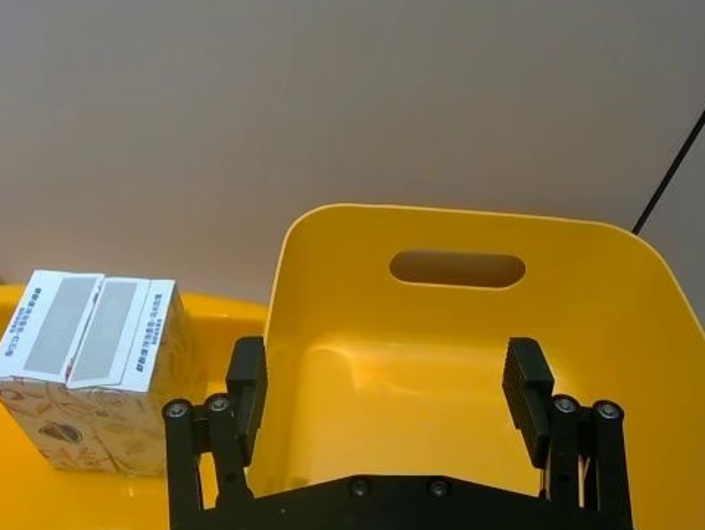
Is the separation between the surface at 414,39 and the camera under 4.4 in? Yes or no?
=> No.
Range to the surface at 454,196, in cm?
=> Around 32 cm.
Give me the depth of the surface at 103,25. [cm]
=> Around 25 cm.
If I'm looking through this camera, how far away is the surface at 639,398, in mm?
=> Around 315 mm.
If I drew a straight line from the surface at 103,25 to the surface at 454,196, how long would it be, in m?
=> Around 0.19 m.
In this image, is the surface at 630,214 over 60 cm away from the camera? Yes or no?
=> No.
